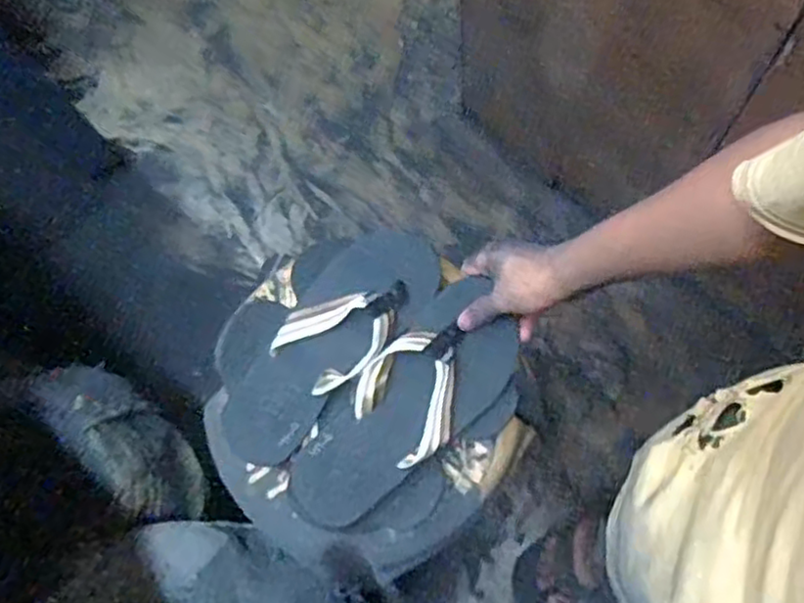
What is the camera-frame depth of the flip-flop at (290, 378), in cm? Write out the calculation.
Edges: (419, 238), (231, 450)
Physical size across the view ≈ 26.8 cm
Apparent size = sqrt((419 - 231)^2 + (450 - 238)^2) = 283 px
Focal length ≈ 680 px
Depth = focal length * physical size / apparent size = 680 * 26.8 / 283 = 64.4 cm
